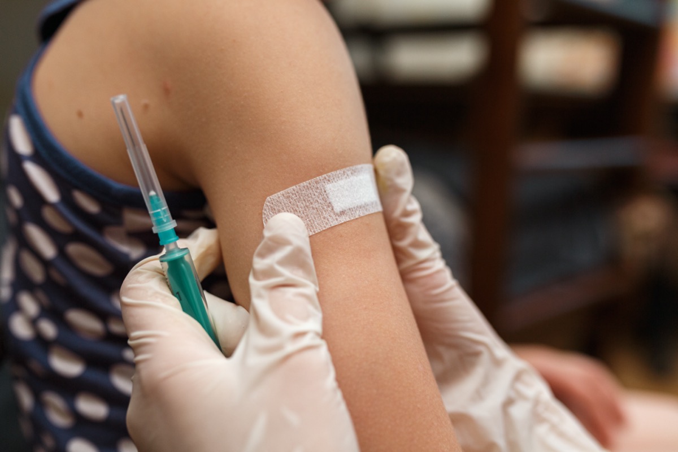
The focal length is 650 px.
Prompt: Depth estimate for the green syringe barrel, please.
Response: Approximately 0.228m.

Prompt: Tell me the actual length of the clear plastic needle cover.
Response: Somewhere around 0.052m.

Prompt: Quick check: how far is the clear plastic needle cover near [143, 169] from the syringe near [163, 222]?
Response: My estimate is 0.019m.

Prompt: open gripper how much for the green syringe barrel?
Response: 0.010m or so.

Prompt: Report the depth value at the clear plastic needle cover.
Response: Its depth is about 0.219m.

